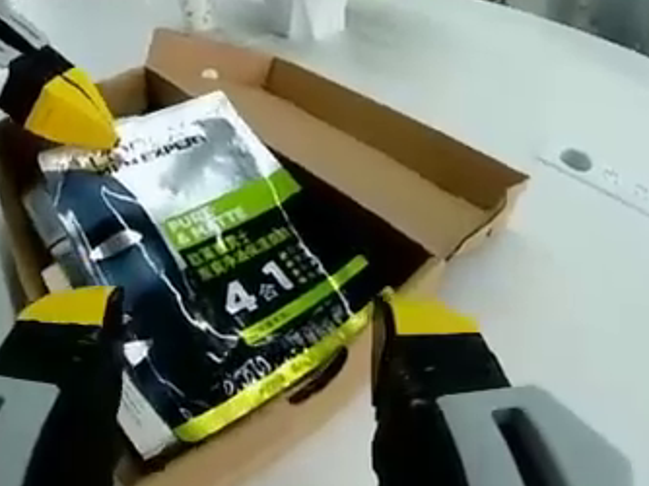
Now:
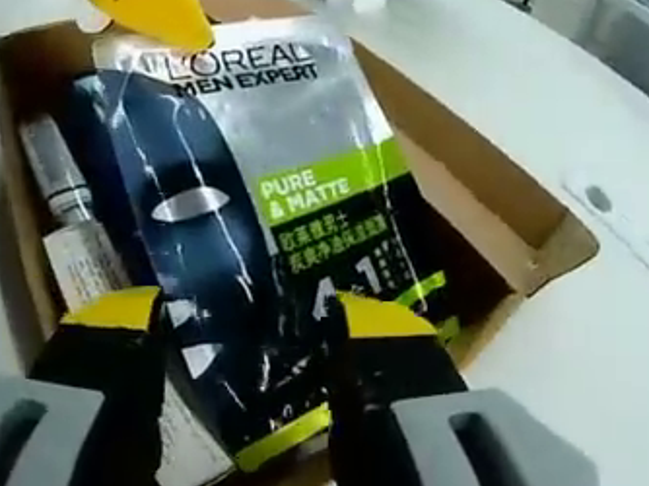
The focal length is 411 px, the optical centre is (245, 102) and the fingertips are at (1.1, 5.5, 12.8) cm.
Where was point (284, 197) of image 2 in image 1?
[188, 229]
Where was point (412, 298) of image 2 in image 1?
[328, 289]
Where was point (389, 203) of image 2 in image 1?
[287, 217]
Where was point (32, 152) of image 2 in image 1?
[32, 214]
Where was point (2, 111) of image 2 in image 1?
[2, 185]
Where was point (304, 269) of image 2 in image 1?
[212, 277]
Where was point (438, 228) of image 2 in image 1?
[360, 214]
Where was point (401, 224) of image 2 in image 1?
[301, 232]
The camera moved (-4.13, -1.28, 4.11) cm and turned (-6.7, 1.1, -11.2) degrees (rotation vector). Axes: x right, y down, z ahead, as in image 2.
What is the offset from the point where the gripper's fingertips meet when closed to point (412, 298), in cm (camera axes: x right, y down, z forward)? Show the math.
In image 1: (328, 289)
Lens distortion: too large to triangulate
Estimated depth ≈ 14.2 cm
Right of the camera ≈ 6.7 cm
Down from the camera ≈ 7.9 cm
From the fingertips = (right, down, depth) - fingertips = (6.7, 7.9, 14.2) - (1.1, 5.5, 12.8) = (5.6, 2.4, 1.4) cm
Is that point where the fingertips would close? no
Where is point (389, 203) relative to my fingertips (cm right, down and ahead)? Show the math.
In image 1: (287, 217)
Lens distortion: too large to triangulate
Estimated depth ≈ 15.8 cm
Right of the camera ≈ 5.9 cm
Down from the camera ≈ 4.2 cm
From the fingertips = (right, down, depth) - fingertips = (5.9, 4.2, 15.8) - (1.1, 5.5, 12.8) = (4.8, -1.3, 3.0) cm
Is that point where the fingertips would close? no
